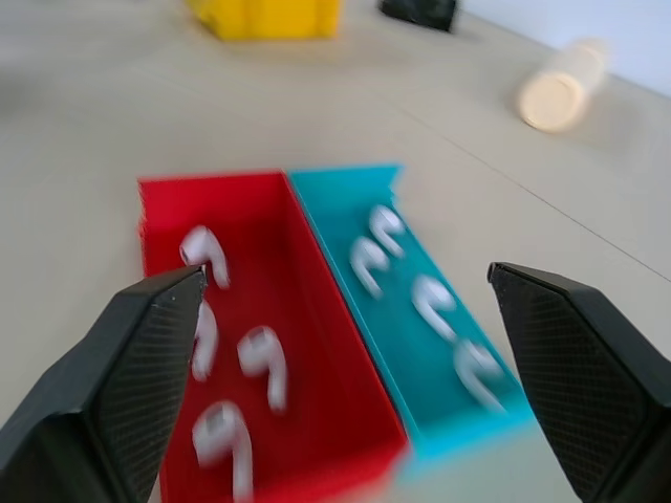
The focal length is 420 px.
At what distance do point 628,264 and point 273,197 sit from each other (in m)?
0.252

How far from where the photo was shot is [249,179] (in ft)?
0.732

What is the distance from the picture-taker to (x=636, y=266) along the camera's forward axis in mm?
288

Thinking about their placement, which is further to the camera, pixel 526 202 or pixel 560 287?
pixel 526 202

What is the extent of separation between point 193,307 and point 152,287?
0.015m

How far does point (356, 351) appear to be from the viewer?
157 millimetres

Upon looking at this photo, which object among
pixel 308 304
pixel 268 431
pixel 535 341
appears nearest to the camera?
pixel 535 341

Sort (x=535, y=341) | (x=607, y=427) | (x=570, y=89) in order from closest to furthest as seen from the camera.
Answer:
1. (x=607, y=427)
2. (x=535, y=341)
3. (x=570, y=89)

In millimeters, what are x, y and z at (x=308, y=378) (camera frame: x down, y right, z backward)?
(55, -10, -179)

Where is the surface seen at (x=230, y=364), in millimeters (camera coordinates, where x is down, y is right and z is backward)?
(49, -44, -178)

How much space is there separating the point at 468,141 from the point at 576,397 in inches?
13.51

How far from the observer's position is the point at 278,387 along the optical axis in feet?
0.559

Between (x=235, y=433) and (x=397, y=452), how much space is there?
0.196 feet

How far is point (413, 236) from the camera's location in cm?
25.0

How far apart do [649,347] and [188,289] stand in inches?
3.32

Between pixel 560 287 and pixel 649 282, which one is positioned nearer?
pixel 560 287

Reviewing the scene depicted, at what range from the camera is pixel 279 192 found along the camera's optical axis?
233 mm

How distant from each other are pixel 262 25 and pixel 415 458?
1.499 feet

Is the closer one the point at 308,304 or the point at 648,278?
the point at 308,304

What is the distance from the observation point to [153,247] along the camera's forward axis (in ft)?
0.704

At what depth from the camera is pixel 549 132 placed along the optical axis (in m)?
0.424

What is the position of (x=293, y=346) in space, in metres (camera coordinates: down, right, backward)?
(0.044, -0.017, -0.189)

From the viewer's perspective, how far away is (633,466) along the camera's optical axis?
58 mm
